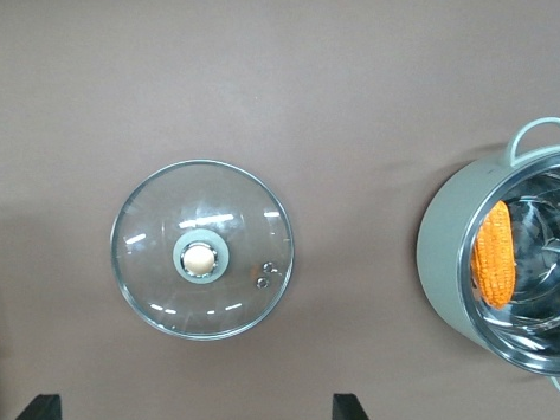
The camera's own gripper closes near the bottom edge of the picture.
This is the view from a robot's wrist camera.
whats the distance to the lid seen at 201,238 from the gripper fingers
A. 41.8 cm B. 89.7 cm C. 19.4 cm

A.

